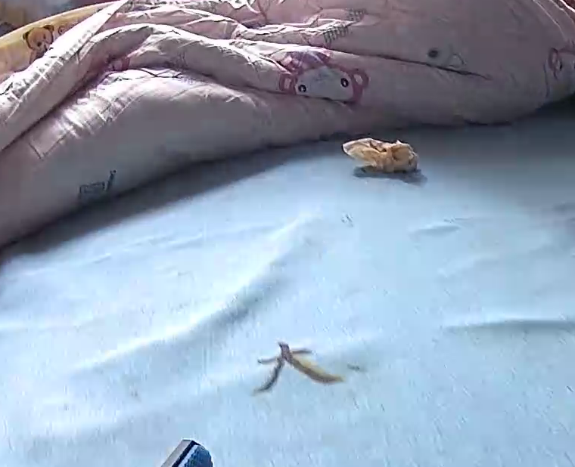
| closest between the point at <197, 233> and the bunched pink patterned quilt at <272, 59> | point at <197, 233> |
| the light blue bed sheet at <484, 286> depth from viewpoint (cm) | 27 |
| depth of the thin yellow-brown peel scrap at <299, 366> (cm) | 23 |
